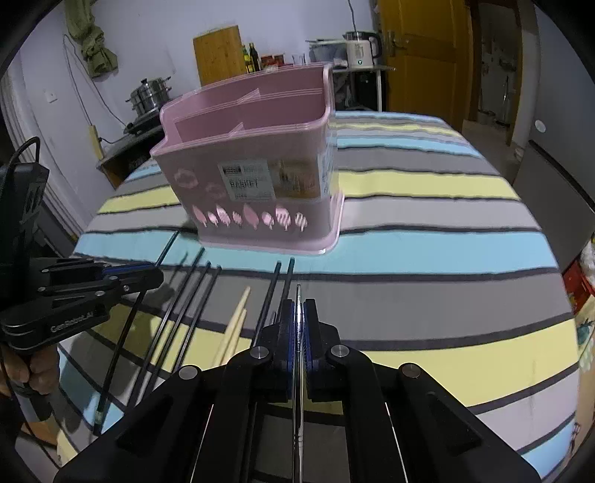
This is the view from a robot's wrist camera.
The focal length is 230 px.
Straight-line distance, the surface at (218, 88) to the surface at (449, 352): 29.8 cm.
The distance between the camera and the surface at (449, 352) comes out to 11.7 cm.
The camera is separated from the surface at (218, 88) by 17.7 cm.
From the viewpoint of this photo, the surface at (325, 77) is 11.6 cm away.
Measured point to point, the surface at (325, 77) and the surface at (329, 406) are 20.7 cm apart.
